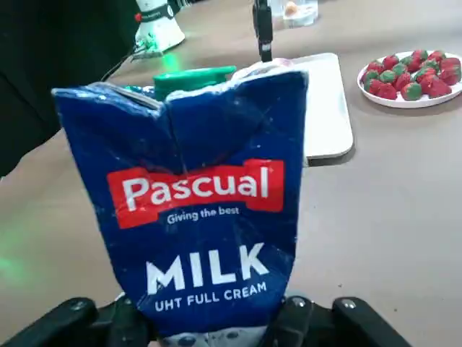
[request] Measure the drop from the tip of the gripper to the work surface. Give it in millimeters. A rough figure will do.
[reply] 194 mm
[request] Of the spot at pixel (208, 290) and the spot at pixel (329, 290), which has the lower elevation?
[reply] The spot at pixel (329, 290)
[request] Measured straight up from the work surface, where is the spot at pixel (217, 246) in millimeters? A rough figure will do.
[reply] 258 mm
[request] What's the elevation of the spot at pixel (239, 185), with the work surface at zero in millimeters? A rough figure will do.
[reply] 275 mm
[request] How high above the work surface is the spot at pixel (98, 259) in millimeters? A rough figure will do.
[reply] 0 mm
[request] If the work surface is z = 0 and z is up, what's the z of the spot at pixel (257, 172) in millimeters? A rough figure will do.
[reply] 277 mm
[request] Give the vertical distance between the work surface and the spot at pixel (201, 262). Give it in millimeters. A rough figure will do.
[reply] 254 mm
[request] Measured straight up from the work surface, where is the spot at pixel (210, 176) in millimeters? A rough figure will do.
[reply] 280 mm
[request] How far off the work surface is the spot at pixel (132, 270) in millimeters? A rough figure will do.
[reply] 260 mm
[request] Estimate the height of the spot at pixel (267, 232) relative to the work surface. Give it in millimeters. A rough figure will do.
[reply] 257 mm
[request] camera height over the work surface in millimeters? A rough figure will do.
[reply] 334 mm
